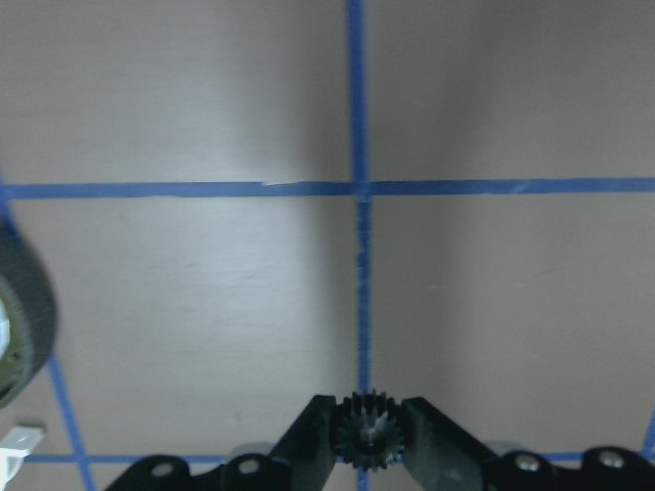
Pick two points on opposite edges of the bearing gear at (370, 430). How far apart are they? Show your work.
Real span ≈ 1.7 cm
Opposite edges: (337, 430), (400, 430)
Span in the image = 400 − 337 = 63 px
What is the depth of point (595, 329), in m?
0.361
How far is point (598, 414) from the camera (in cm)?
39.5
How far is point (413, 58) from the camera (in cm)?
28.4
